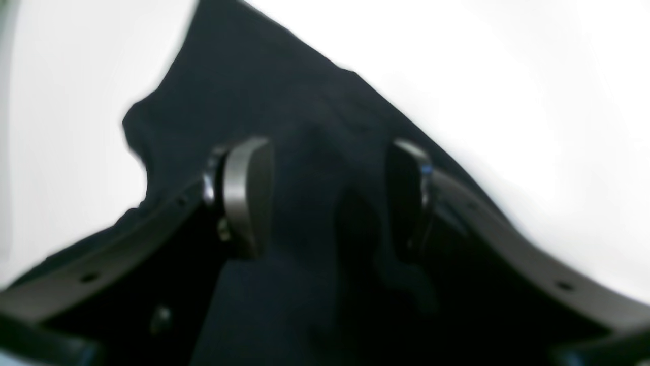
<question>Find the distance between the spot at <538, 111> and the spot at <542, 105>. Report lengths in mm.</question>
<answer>about 4 millimetres</answer>
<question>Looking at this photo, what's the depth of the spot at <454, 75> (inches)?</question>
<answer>about 8.1 inches</answer>
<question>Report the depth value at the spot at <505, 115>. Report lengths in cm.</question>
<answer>about 19.3 centimetres</answer>
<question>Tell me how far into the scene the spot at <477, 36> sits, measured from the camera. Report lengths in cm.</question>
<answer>about 20.2 centimetres</answer>
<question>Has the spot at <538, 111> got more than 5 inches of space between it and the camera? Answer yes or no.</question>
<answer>yes</answer>
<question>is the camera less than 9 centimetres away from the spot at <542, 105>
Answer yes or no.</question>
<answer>no</answer>
